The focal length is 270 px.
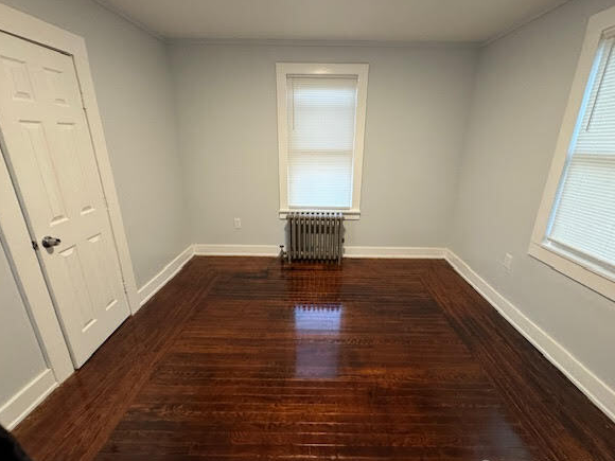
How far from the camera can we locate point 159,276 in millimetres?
3050

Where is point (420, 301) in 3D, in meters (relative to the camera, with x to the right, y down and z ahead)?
(1.16, 0.72, 2.75)

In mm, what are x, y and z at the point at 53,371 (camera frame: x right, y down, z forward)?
(-1623, 901, 1838)

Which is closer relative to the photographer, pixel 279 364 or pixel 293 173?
pixel 279 364

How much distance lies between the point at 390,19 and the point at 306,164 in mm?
1684

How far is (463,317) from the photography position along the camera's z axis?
2506mm

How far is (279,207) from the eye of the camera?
142 inches

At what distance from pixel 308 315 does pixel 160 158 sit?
2295mm

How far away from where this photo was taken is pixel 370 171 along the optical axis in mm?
3414

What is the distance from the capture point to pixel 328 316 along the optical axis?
8.30ft

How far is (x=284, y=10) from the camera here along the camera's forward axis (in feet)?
7.35

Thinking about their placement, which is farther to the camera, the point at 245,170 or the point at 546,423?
the point at 245,170

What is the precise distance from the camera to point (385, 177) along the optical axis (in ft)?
11.2

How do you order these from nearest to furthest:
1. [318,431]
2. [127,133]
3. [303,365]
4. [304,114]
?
[318,431]
[303,365]
[127,133]
[304,114]

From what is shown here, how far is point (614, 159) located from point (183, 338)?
328 cm

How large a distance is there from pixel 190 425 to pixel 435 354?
1731 mm

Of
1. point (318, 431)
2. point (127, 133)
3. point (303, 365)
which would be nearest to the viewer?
point (318, 431)

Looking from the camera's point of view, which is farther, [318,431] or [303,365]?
[303,365]

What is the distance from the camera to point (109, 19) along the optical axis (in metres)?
2.25

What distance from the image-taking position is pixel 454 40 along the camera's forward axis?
286 cm

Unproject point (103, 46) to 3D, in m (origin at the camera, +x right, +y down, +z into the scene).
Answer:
(-1.61, -1.46, 2.20)

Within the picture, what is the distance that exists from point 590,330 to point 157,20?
4.22 m

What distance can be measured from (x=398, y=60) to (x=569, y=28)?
150 centimetres
